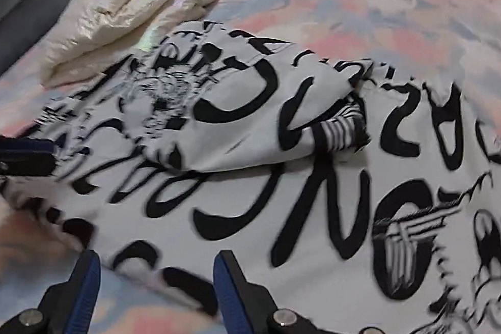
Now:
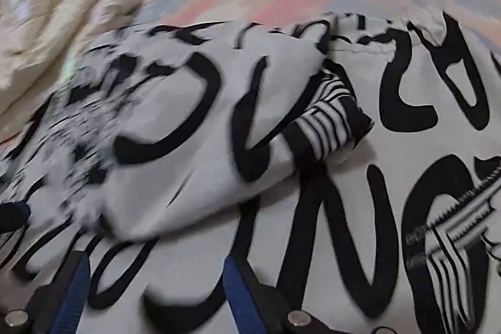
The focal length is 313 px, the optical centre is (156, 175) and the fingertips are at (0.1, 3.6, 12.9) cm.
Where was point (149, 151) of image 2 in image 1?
[220, 116]
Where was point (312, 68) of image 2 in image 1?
[341, 94]
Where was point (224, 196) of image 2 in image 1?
[266, 156]
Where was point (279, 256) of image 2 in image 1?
[290, 205]
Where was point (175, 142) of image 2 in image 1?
[239, 115]
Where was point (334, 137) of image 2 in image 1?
[342, 139]
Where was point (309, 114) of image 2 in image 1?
[331, 121]
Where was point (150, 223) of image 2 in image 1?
[208, 163]
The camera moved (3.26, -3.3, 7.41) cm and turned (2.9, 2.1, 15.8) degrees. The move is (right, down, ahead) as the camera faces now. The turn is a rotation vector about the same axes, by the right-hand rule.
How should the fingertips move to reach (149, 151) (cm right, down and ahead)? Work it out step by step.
In image 1: (220, 116)
Lens distortion: small
Corrected for the turn = (220, 116) rotated by (-2.9, -2.1, -15.8) degrees = (192, 119)
Disparity in x = 192 - 149 = 43 px
Pixels from centre = 192 - 156 = 36 px
Depth = (focal length × move right - pixels from centre × move ahead) / disparity = (313 × 3.26 - 36 × 7.41) / 43 = (1020.38 - 266.76) / 43 = 753.62 / 43 = 17.5 cm
Right of the camera = (x - centre x) × depth / focal length = (149 - 156) × 17.5 / 313 = -0.4 cm
Down from the camera = (y - centre y) × depth / focal length = (151 - 175) × 17.5 / 313 = -1.3 cm
From the fingertips = (right, down, depth) - fingertips = (-0.4, -1.3, 17.5) - (0.1, 3.6, 12.9) = (-0.5, -4.9, 4.6) cm
Between the fingers? no
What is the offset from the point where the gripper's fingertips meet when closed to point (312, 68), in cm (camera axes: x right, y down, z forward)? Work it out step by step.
In image 1: (341, 94)
Lens distortion: too large to triangulate
Depth ≈ 15.9 cm
Right of the camera ≈ 9.1 cm
Down from the camera ≈ -6.3 cm
From the fingertips = (right, down, depth) - fingertips = (9.1, -6.3, 15.9) - (0.1, 3.6, 12.9) = (9.0, -9.9, 3.0) cm
Between the fingers? no
